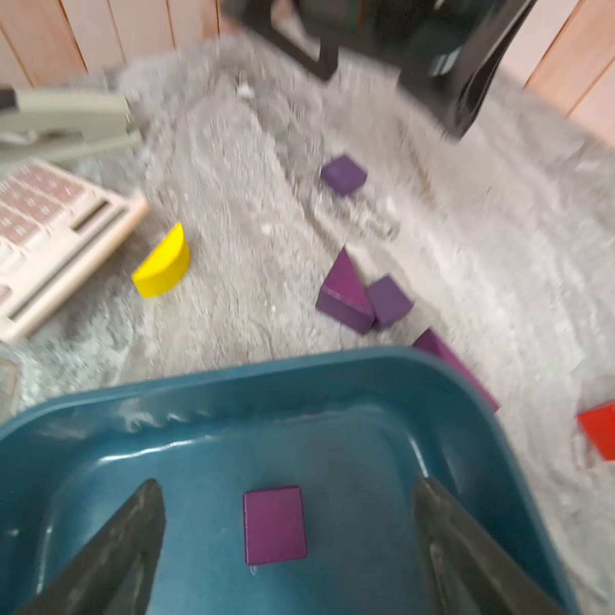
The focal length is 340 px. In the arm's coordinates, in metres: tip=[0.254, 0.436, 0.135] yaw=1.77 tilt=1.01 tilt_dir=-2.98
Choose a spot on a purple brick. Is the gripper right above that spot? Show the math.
Purple brick: pixel (272, 507)
Where the gripper would land: (281, 511)
Error right in the picture ≈ -0.004 m
Error up in the picture ≈ 0.002 m
Picture right, in the arm's axes = (cos(yaw), sin(yaw)) = (cos(1.77), sin(1.77)) = (-0.198, 0.980)
Picture up, in the arm's axes = (-sin(yaw), cos(yaw)) = (-0.980, -0.198)
Move = error right × picture right + error up × picture up = -0.004 × (-0.198, 0.980) + 0.002 × (-0.980, -0.198) = (-0.001, -0.004) m
Goal = tip + move = (0.254, 0.436) + (-0.001, -0.004) = (0.253, 0.432) m
Length of the move = √((-0.001)² + (-0.004)²) = 0.004 m
Lined up (within 0.02 m)? 0.004 < 0.02, so yes
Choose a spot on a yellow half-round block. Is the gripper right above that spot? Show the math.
Yellow half-round block: pixel (163, 267)
Where the gripper would land: (281, 511)
Error right in the picture ≈ -0.084 m
Error up in the picture ≈ 0.134 m
Picture right, in the arm's axes = (cos(yaw), sin(yaw)) = (cos(1.77), sin(1.77)) = (-0.198, 0.980)
Picture up, in the arm's axes = (-sin(yaw), cos(yaw)) = (-0.980, -0.198)
Move = error right × picture right + error up × picture up = -0.084 × (-0.198, 0.980) + 0.134 × (-0.980, -0.198) = (-0.115, -0.109) m
Goal = tip + move = (0.254, 0.436) + (-0.115, -0.109) = (0.139, 0.327) m
Length of the move = √((-0.115)² + (-0.109)²) = 0.158 m
Lined up (within 0.02 m)? 0.158 ≥ 0.02, so no
